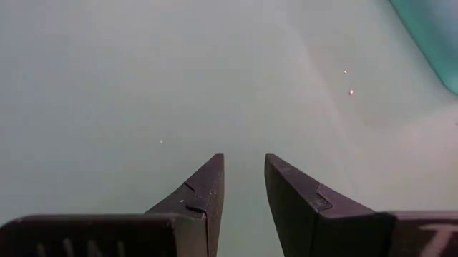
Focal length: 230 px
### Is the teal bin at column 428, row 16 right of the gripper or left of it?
right

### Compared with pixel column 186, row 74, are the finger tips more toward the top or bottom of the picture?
bottom

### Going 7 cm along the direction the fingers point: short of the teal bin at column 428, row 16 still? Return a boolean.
true

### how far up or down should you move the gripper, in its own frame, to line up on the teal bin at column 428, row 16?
7.4 cm up

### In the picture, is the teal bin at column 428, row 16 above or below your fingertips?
above

